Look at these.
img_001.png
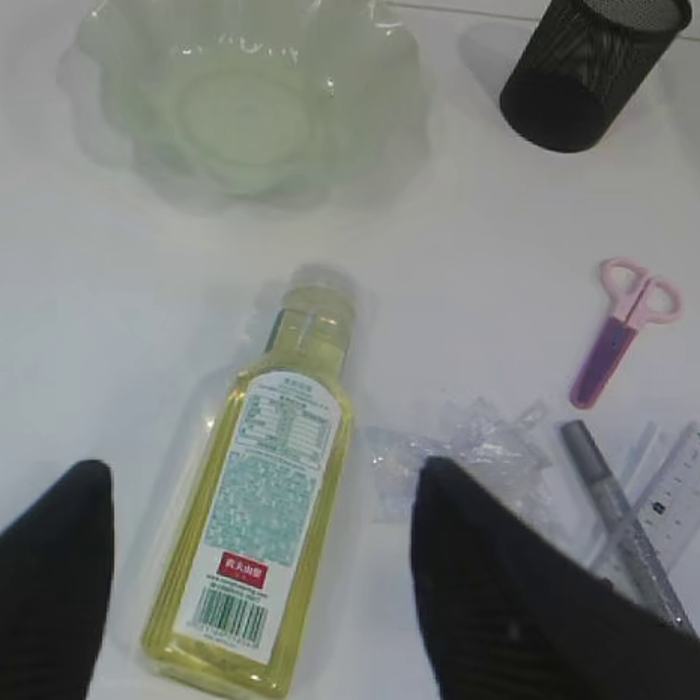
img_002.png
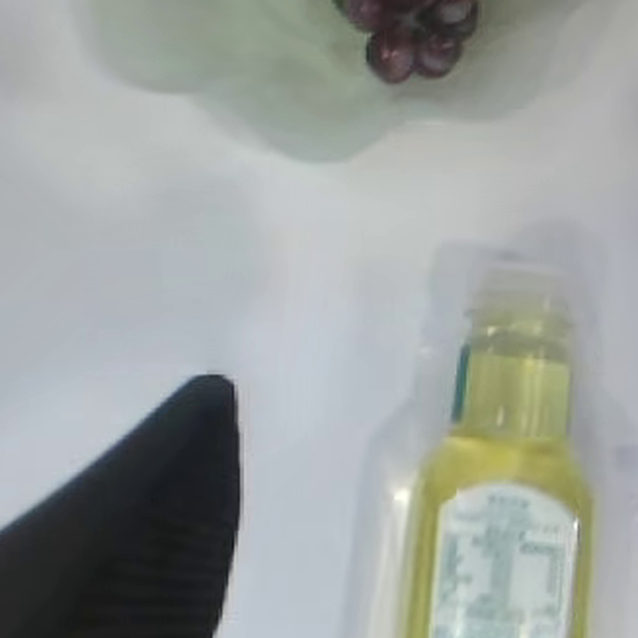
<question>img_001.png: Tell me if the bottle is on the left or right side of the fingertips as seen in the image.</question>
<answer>left</answer>
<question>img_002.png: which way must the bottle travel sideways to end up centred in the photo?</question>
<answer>left</answer>
